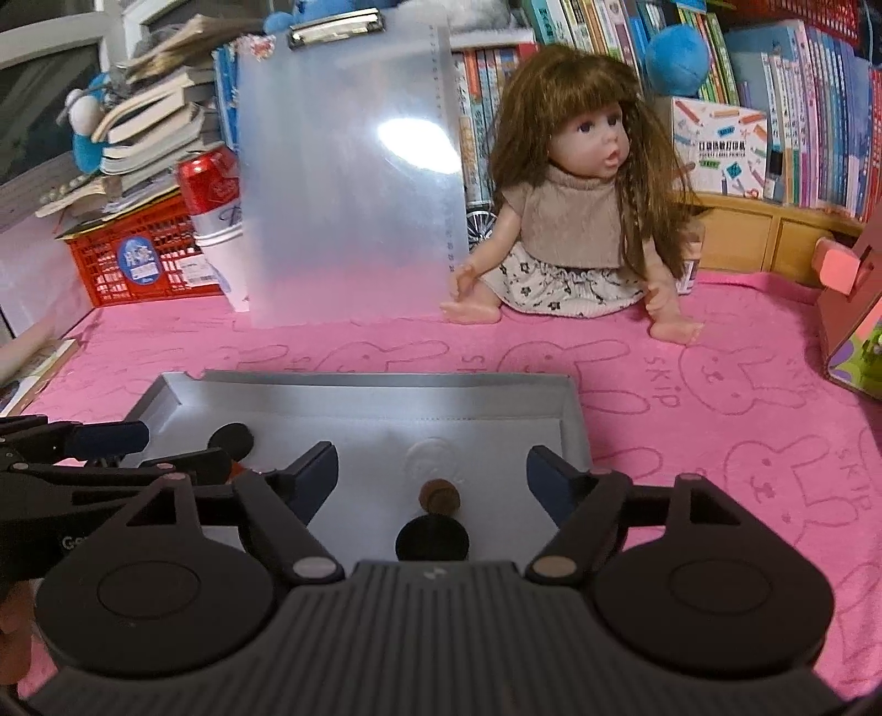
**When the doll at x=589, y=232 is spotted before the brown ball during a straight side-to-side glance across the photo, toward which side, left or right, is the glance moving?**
Left

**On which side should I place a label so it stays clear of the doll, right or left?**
Left

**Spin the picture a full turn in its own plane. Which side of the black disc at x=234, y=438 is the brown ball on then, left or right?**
Right

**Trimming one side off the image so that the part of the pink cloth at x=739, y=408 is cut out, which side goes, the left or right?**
Right

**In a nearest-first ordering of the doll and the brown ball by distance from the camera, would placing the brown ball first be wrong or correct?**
Correct

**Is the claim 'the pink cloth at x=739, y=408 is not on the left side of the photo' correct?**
Yes

